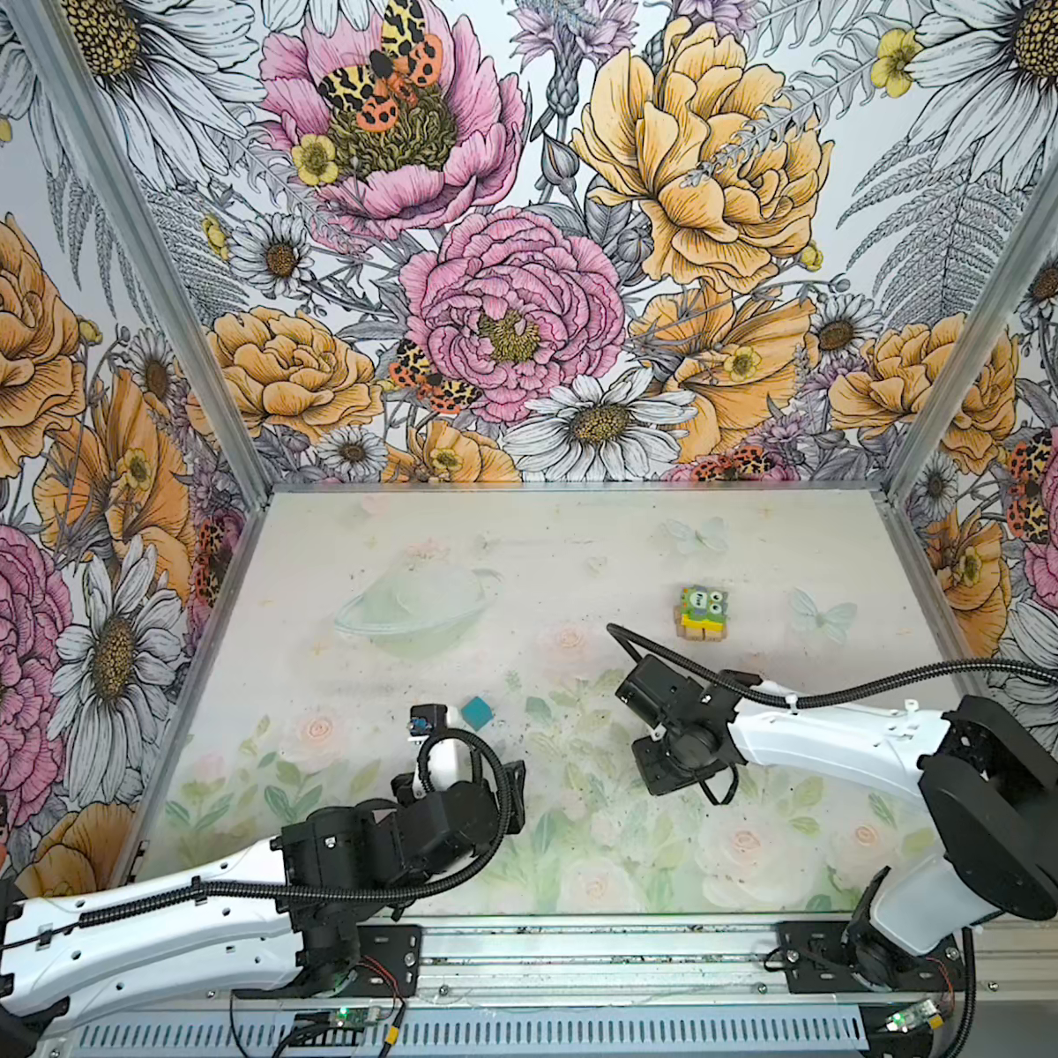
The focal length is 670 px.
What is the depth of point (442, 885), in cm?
54.0
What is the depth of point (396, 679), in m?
0.984
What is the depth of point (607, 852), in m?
0.835
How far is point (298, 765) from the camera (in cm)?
90.4
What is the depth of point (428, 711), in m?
0.676
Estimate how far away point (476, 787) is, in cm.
59.7
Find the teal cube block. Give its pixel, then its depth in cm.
(477, 711), 93.4 cm
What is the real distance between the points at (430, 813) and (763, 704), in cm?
30.1
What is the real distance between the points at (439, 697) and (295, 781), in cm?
21.5
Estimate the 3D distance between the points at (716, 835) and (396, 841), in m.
0.456
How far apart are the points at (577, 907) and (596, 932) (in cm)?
3.6
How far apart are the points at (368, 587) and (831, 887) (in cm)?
78.2
